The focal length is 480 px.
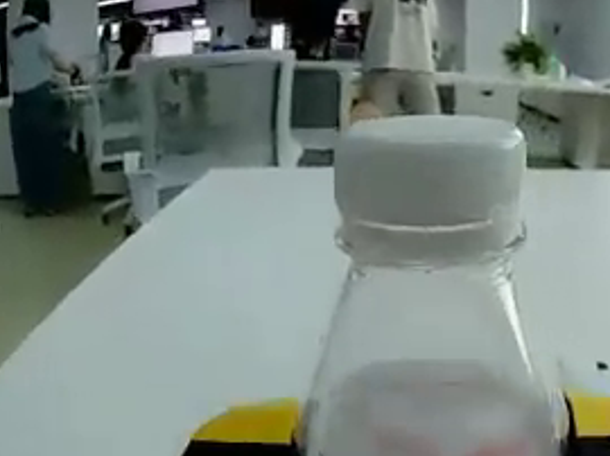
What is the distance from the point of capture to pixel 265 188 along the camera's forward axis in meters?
0.751

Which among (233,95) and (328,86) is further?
(328,86)

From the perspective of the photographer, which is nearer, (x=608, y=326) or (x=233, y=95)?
(x=608, y=326)

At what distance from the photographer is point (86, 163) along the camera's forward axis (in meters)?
3.161

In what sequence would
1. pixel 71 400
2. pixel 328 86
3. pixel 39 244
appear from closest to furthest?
pixel 71 400, pixel 328 86, pixel 39 244

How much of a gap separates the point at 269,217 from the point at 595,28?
16.452 ft

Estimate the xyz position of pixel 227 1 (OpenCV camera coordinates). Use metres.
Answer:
(-0.951, -2.414, 4.773)

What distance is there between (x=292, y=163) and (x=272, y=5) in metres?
1.972

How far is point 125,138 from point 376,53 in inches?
59.68

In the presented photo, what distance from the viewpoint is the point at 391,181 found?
69 millimetres

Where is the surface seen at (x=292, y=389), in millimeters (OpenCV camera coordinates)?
(-12, 109, 315)

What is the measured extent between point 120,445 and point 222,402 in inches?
3.03

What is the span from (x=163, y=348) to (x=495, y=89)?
286.2cm

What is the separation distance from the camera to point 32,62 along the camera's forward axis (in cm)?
267.6

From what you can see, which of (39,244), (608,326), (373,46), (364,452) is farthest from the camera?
(39,244)

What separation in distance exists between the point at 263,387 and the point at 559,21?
6.177 m

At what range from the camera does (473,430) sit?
0.073 metres

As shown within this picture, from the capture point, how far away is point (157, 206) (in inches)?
52.17

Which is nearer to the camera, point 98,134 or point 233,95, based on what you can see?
point 233,95

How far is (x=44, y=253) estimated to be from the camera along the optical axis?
252.5 cm

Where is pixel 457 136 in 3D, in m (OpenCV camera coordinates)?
(0.023, -0.014, 0.070)

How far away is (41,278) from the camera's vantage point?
2247mm

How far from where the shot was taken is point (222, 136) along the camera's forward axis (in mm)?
1341
